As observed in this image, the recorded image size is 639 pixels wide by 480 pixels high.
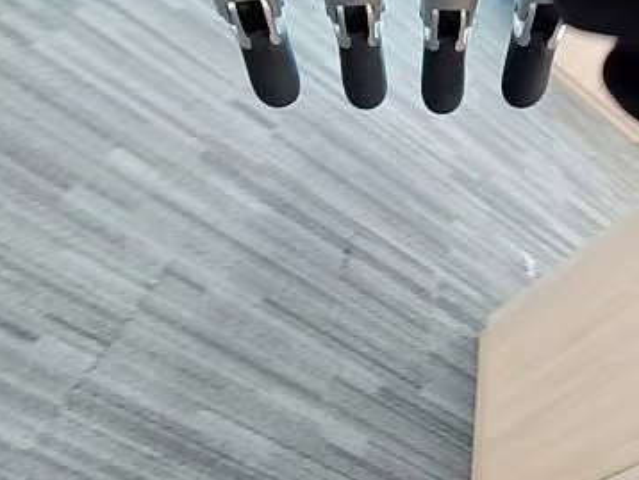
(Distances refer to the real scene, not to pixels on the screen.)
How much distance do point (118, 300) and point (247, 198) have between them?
1.021 feet

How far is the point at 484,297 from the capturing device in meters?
1.224

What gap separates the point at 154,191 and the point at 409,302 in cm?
51.1

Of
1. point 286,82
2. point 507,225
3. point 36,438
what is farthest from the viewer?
point 507,225

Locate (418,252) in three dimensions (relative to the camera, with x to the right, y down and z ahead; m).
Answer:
(0.223, 0.028, 1.200)

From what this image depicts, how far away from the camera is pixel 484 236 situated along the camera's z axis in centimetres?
137.8

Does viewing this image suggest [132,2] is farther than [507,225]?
No

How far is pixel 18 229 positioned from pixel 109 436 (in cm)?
30.5

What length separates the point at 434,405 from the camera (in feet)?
3.178

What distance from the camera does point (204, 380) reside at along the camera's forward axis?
2.657 ft

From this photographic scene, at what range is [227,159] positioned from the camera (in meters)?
1.083

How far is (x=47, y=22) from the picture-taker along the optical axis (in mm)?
1070

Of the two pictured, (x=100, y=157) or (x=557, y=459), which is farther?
(x=100, y=157)

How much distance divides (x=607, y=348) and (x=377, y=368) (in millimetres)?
387

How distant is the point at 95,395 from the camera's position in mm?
738

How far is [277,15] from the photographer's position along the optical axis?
14.1 cm

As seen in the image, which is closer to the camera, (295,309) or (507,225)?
(295,309)

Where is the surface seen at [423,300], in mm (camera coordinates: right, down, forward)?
(218, 126, 1116)

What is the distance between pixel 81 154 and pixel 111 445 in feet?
1.489

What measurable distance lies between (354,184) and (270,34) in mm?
1094

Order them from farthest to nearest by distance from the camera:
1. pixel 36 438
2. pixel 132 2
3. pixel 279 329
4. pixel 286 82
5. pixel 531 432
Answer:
1. pixel 132 2
2. pixel 279 329
3. pixel 531 432
4. pixel 36 438
5. pixel 286 82

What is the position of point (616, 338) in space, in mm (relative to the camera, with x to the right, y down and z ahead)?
(428, 145, 733)

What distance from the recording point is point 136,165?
973 millimetres
